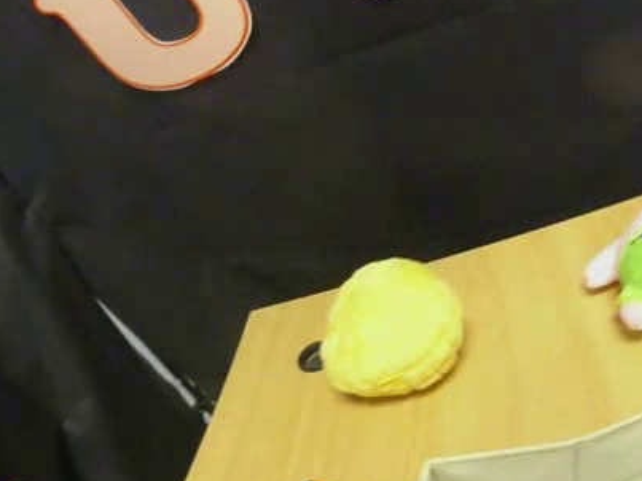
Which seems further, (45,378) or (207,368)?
(207,368)

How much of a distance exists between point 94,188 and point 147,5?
0.414m

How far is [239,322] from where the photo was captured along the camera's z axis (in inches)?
41.07

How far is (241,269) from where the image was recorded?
0.958 metres

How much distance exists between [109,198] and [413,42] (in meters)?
0.622

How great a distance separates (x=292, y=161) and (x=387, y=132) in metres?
0.159

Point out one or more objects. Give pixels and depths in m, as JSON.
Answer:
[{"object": "yellow plush", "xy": [392, 327], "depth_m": 0.533}]

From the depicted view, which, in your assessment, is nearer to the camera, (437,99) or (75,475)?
(437,99)

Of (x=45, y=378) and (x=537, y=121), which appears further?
(x=45, y=378)

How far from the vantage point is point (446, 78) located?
0.671 meters

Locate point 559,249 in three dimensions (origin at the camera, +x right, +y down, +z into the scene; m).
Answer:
(0.323, 0.007, 0.646)

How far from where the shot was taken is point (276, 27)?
2.199 feet

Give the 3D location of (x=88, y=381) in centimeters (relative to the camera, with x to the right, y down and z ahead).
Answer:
(-42.5, 30.5, 87.2)

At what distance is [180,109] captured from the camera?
0.774 meters

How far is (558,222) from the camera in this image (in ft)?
2.486

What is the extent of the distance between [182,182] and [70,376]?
45.6 cm

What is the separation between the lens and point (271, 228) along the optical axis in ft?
2.908

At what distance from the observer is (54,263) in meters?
0.894
